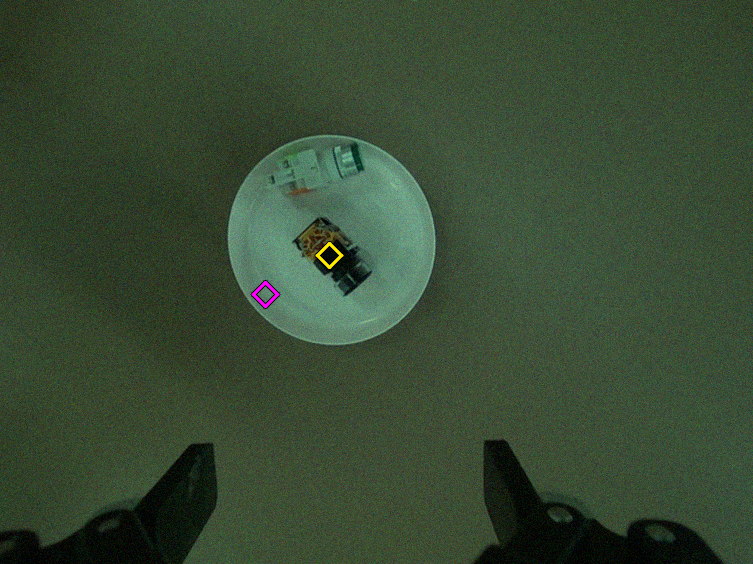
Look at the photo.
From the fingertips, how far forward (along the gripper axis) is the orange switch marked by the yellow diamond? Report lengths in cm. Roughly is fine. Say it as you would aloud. twenty-three centimetres
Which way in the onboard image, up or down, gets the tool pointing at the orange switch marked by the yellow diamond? up
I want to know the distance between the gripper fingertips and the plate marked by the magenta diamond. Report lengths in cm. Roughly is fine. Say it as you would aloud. twenty-eight centimetres
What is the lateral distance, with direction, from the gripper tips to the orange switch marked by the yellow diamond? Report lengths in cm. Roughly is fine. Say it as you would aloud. left by three centimetres
